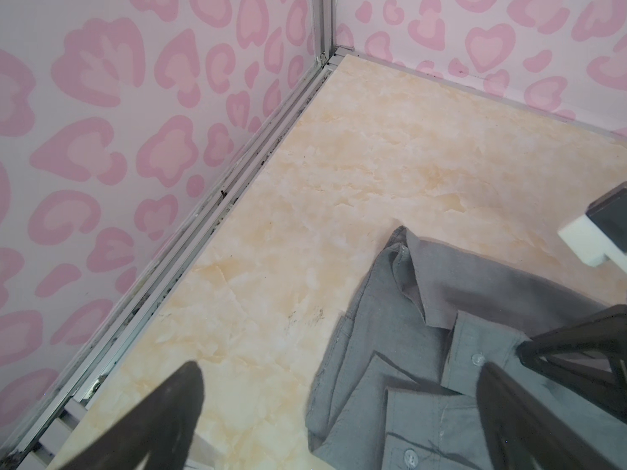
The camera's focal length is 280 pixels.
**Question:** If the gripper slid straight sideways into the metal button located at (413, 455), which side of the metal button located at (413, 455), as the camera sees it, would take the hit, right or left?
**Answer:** Left

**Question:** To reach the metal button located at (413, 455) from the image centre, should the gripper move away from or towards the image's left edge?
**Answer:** Away from

